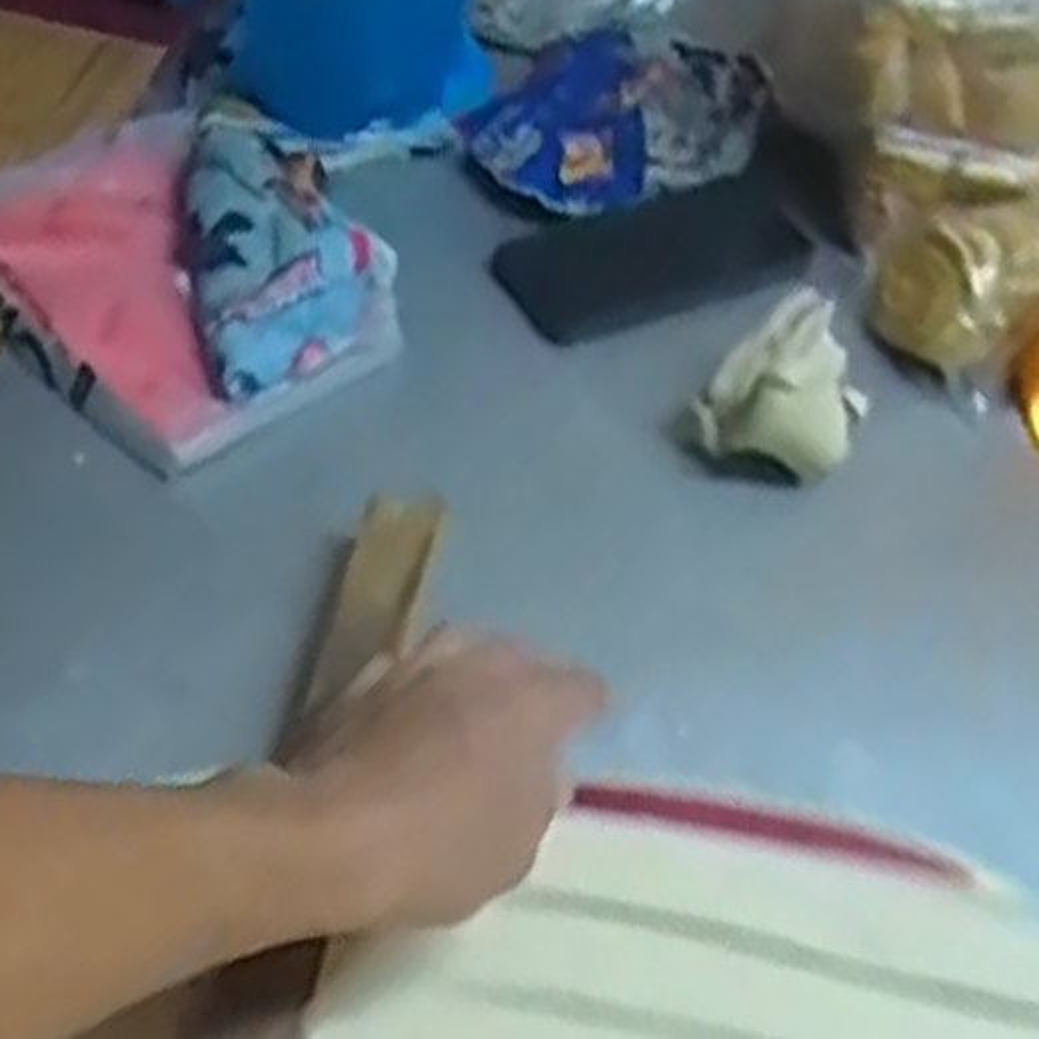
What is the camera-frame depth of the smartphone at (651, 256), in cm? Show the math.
Opposite edges: (514, 302), (791, 219)
Actual size parallel to the image plane ≈ 16.1 cm
Size in the image = √((791 − 514)² + (302 − 219)²) = 289 px
Focal length ≈ 1540 px
Distance = focal length × actual size / size in the image = 1540 × 16.1 / 289 = 85.8 cm
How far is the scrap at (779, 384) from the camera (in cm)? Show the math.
Opposite edges: (835, 307), (697, 445)
Actual size parallel to the image plane ≈ 9.7 cm
Size in the image = √((835 − 697)² + (445 − 307)²) = 195 px
Distance = focal length × actual size / size in the image = 1540 × 9.7 / 195 = 76.6 cm
